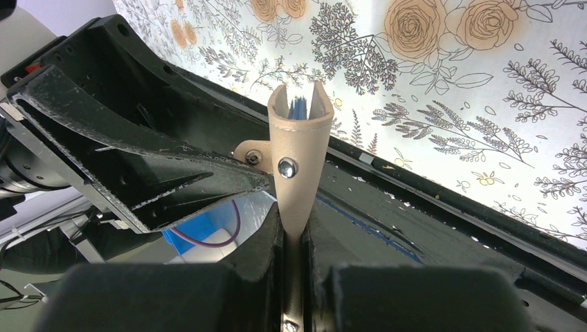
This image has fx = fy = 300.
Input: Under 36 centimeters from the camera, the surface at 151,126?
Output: yep
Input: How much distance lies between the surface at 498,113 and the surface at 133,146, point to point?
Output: 19.8 centimeters
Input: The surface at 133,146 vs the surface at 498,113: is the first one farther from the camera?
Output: nope
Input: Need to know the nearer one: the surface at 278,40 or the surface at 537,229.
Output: the surface at 537,229
